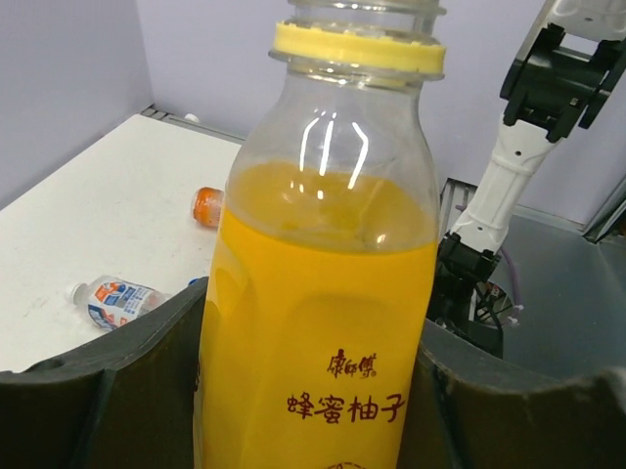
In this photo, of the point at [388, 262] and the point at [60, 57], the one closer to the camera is the point at [388, 262].
